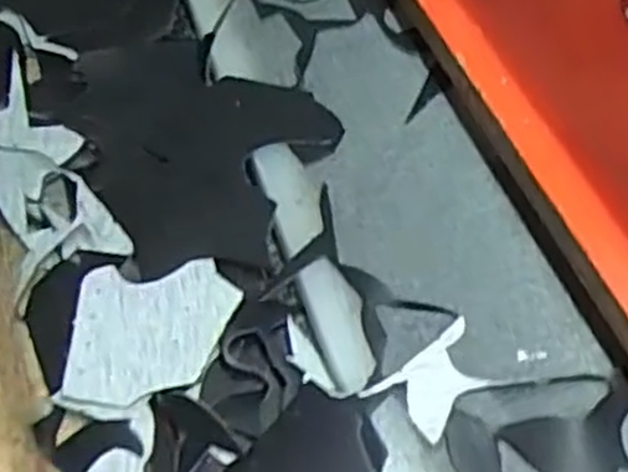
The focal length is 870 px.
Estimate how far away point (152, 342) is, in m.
0.554
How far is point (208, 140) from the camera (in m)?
0.646
